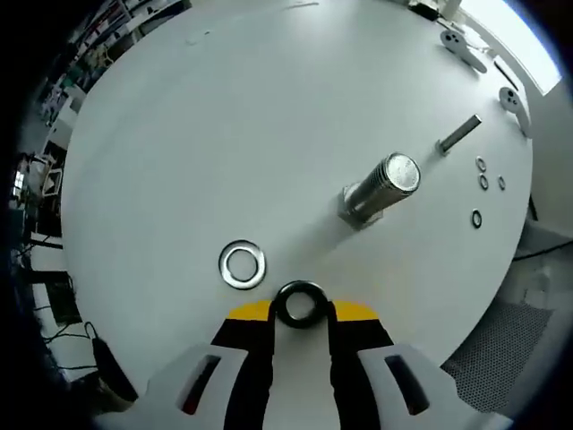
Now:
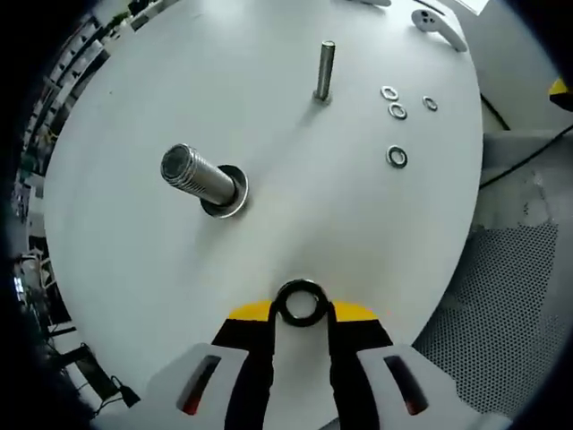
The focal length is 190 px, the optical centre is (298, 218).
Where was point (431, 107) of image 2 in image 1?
[501, 186]
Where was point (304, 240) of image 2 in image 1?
[408, 262]
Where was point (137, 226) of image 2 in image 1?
[224, 183]
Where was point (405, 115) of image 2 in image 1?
[487, 186]
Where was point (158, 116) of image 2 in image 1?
[280, 80]
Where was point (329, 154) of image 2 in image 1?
[440, 198]
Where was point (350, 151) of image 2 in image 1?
[452, 202]
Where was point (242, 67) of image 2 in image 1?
[378, 81]
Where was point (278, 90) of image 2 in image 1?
[411, 122]
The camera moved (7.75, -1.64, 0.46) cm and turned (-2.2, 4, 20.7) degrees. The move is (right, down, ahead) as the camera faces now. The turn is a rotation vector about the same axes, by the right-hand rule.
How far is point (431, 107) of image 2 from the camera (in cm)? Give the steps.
Same point in image 1: (501, 186)
Lens distortion: too large to triangulate
Depth ~ 14.0 cm
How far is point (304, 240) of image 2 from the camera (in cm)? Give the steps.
Same point in image 1: (408, 262)
Lens distortion: too large to triangulate
Depth ~ 12.8 cm
